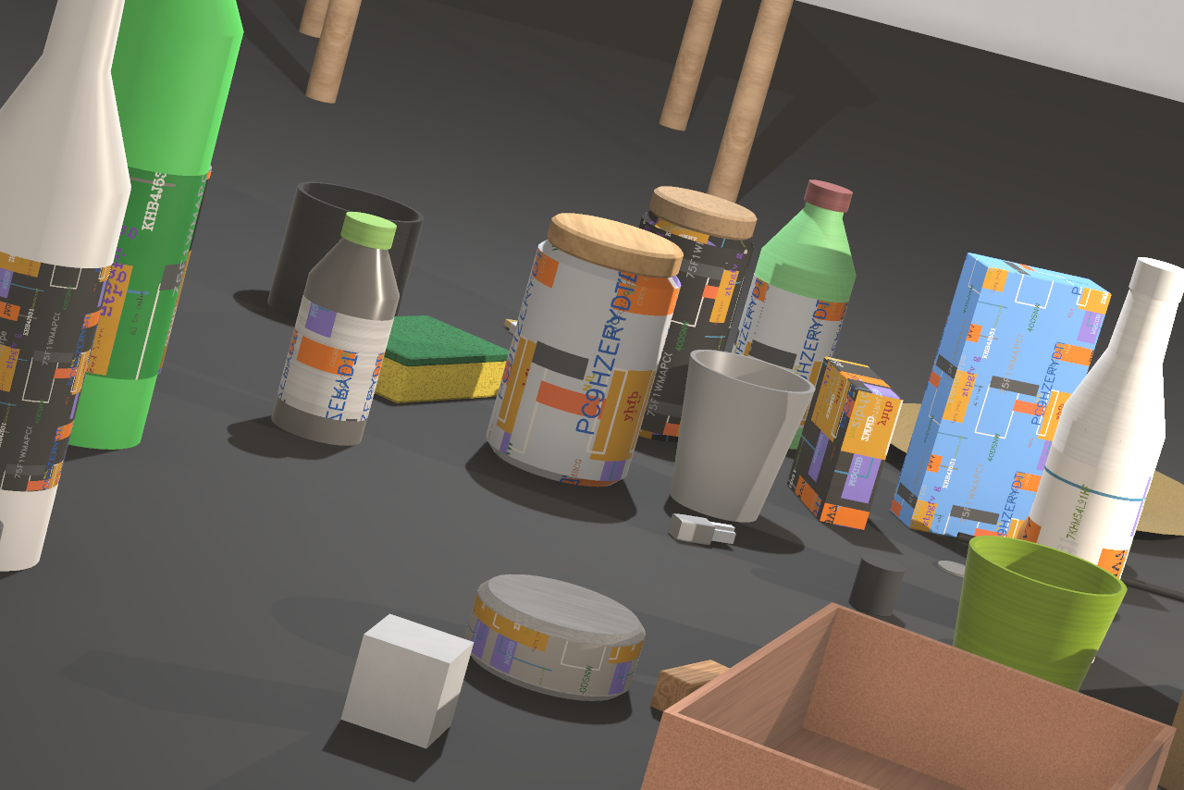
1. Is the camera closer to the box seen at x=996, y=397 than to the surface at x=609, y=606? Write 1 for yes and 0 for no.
0
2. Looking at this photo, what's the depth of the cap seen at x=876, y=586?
1.99 meters
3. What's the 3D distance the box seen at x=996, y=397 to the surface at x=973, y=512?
0.08 meters
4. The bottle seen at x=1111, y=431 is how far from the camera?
1.97 meters
